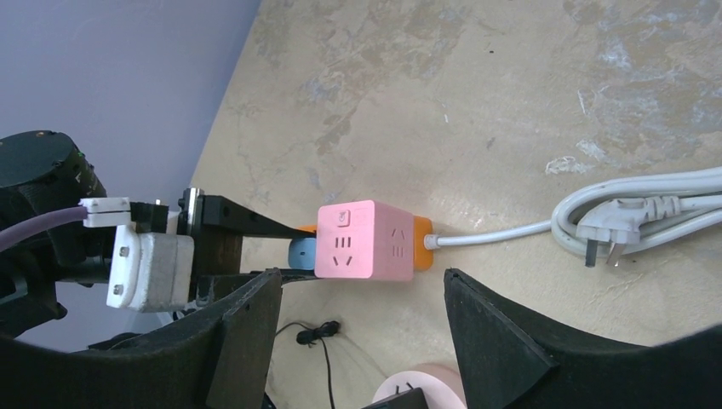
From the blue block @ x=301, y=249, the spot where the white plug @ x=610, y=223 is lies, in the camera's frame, 20.4cm right, 2.7cm up and 11.0cm back.
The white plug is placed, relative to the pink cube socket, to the right in this shot.
